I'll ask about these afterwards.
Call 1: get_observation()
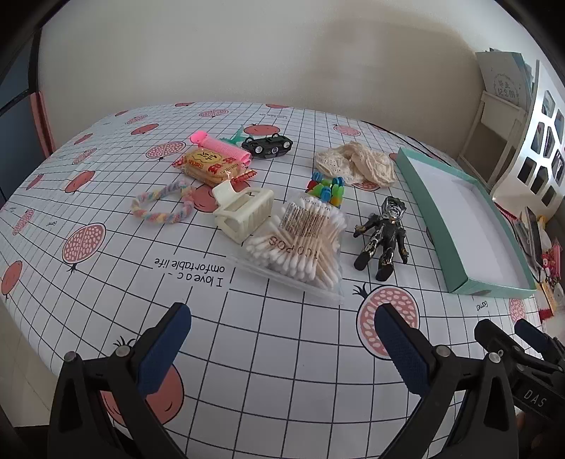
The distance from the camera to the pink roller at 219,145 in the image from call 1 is 28 cm.
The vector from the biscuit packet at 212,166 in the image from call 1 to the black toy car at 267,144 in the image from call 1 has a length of 10 cm.
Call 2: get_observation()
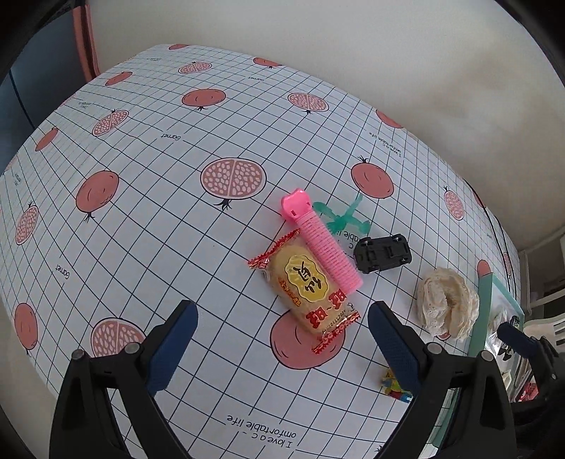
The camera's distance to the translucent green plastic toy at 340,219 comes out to 24 cm.
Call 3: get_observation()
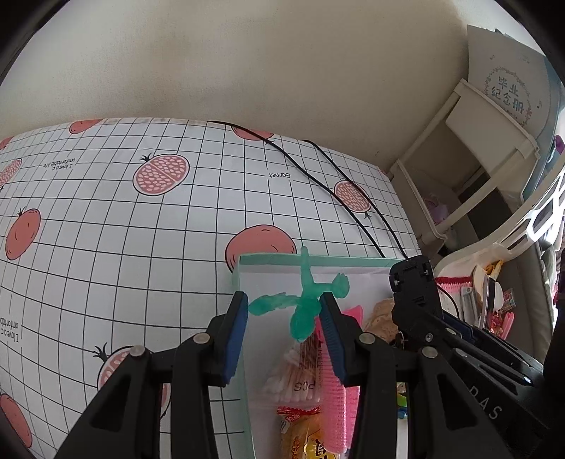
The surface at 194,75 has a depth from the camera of 25 cm.
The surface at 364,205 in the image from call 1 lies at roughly 25 cm from the camera.
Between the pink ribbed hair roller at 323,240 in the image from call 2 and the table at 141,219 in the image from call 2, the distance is 19 cm.
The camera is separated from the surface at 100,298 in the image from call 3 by 13 cm.
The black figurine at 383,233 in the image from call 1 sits 19 cm from the camera.
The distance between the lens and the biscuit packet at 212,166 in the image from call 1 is 24 cm.
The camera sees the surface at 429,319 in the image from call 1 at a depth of 15 cm.
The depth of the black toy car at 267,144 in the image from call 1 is 30 cm.
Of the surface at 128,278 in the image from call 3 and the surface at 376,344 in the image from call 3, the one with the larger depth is the surface at 128,278 in the image from call 3.
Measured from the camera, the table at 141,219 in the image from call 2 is 20 cm away.
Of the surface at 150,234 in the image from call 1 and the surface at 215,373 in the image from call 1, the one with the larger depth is the surface at 150,234 in the image from call 1.
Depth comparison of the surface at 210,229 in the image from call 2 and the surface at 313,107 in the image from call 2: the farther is the surface at 313,107 in the image from call 2.
